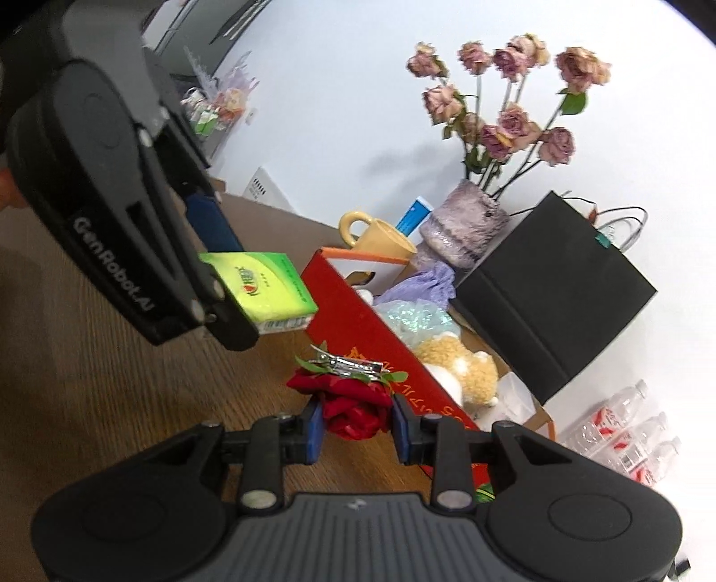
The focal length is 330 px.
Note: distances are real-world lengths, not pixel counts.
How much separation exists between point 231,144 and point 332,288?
1.564 m

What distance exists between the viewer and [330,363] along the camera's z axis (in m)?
0.147

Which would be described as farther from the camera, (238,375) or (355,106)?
(355,106)

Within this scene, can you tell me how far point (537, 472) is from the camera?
2.37 inches

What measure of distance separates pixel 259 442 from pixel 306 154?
116.5 centimetres

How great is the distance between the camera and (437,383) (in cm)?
25.9

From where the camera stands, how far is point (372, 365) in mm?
146

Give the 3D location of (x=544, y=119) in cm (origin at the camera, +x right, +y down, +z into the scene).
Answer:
(41.9, -45.9, 55.7)

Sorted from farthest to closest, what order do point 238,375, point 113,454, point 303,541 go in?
1. point 238,375
2. point 113,454
3. point 303,541

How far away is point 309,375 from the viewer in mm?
141

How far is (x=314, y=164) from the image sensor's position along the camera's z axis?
3.345 ft

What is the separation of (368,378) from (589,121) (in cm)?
76.4

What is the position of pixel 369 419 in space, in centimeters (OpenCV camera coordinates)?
(0.5, 3.9, 13.0)

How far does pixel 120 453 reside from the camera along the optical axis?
134 millimetres

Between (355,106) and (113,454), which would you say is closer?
(113,454)

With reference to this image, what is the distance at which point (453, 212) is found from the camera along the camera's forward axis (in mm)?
574

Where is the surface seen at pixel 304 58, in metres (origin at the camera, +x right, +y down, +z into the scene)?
(-0.244, -1.197, 1.137)

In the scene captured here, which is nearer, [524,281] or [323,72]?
[524,281]

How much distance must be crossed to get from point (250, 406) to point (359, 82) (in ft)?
3.697

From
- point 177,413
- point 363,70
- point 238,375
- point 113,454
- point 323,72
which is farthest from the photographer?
point 323,72

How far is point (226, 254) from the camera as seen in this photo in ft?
0.558

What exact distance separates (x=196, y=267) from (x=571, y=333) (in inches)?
19.96

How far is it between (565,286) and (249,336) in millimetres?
484
